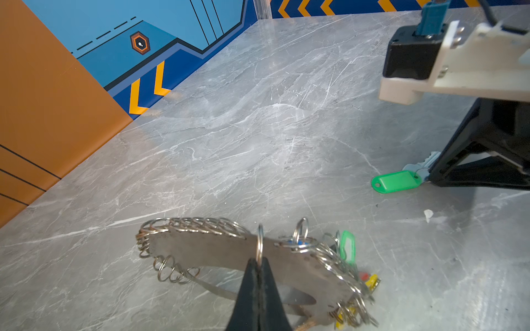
- side shift to align with the green tag at pixel (400, 181): Right 0.160m.
- fingertips to the green tag at pixel (400, 181) along approach axis: 0.112m.
